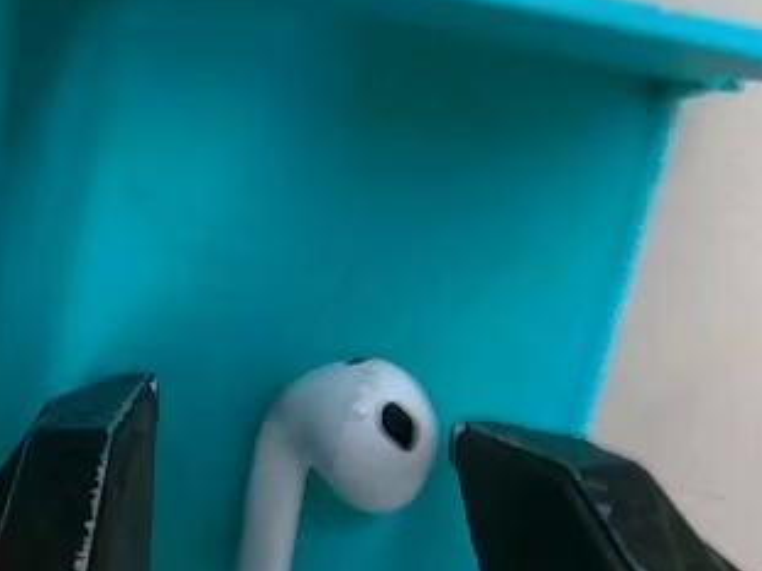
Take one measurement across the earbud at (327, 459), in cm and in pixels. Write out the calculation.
True size ≈ 2.5 cm
Opposite edges: (243, 522), (423, 390)
Size in the image = √((423 - 243)² + (522 - 390)²) = 223 px
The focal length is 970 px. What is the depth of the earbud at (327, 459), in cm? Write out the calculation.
Distance from the camera = focal length · true size / size in the image = 970 · 2.5 / 223 = 10.9 cm
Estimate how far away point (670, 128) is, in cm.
10.6
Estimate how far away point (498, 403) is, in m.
0.11
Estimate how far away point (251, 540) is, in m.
0.11
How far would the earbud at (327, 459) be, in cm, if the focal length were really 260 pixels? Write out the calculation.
Distance from the camera = focal length · true size / size in the image = 260 · 2.5 / 223 = 2.9 cm
